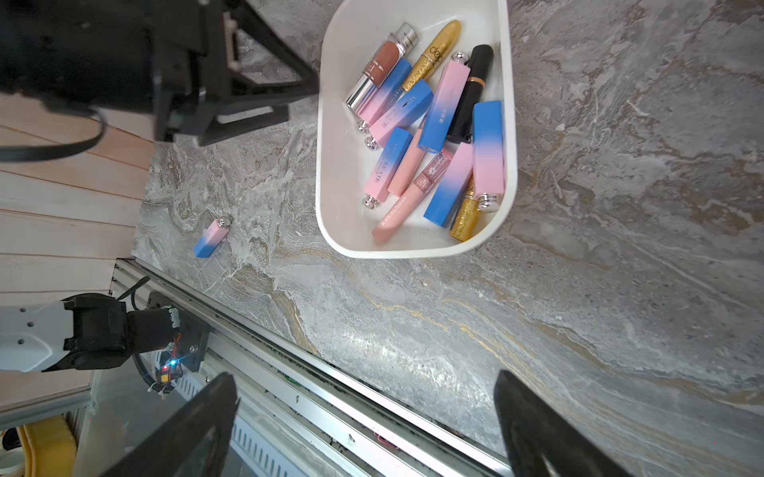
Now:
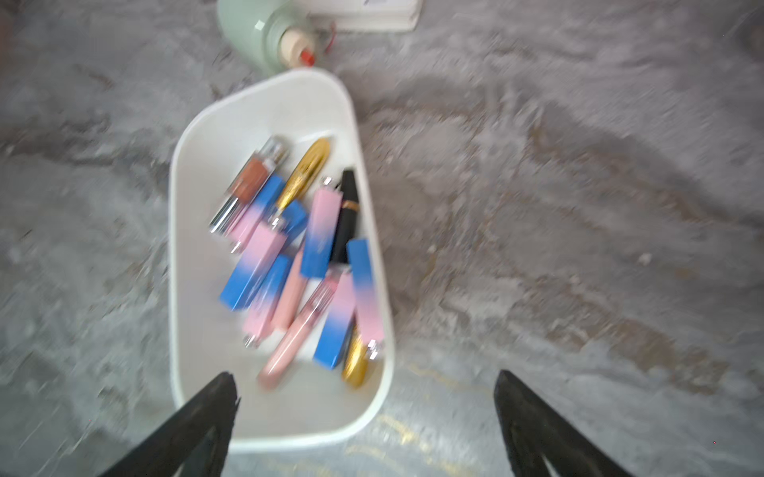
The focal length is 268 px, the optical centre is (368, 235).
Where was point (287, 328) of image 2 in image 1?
[401, 194]
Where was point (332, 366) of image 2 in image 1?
[441, 224]
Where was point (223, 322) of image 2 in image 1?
[349, 187]
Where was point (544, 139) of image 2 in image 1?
out of view
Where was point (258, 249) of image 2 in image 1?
[382, 126]
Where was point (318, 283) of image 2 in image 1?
[434, 154]
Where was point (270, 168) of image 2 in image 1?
[401, 52]
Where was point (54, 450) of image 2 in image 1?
[220, 275]
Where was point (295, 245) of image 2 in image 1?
[415, 125]
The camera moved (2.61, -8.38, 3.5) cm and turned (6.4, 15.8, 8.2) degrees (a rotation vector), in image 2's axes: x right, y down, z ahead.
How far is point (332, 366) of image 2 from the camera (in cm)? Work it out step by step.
Same point in image 1: (441, 224)
Lens distortion: small, but non-square pixels can throw off triangulation
Depth ≈ 21.3 cm
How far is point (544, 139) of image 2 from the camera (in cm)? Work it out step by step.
Same point in image 1: out of view, so can't triangulate
Depth ≈ 21.7 cm
